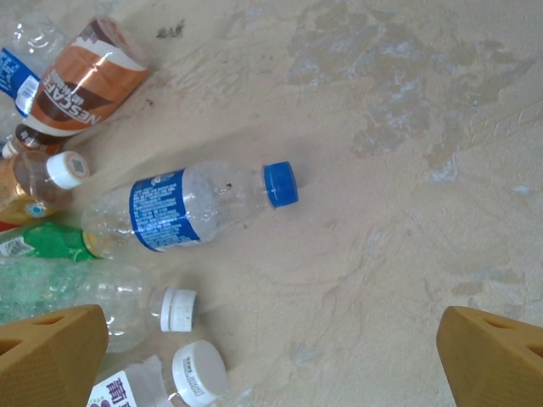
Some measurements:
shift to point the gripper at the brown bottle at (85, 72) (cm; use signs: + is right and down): [-15.2, -4.5]
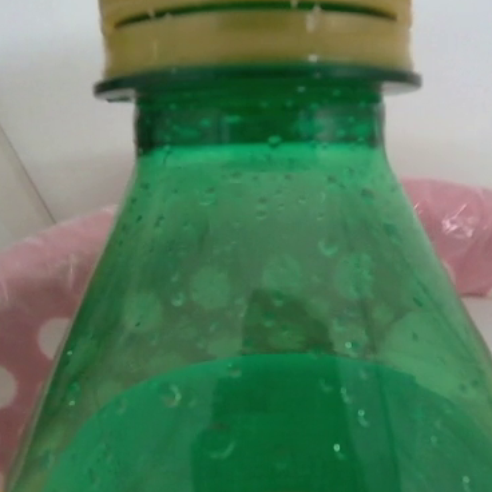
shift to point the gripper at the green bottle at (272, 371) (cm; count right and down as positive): [-0.1, -3.8]
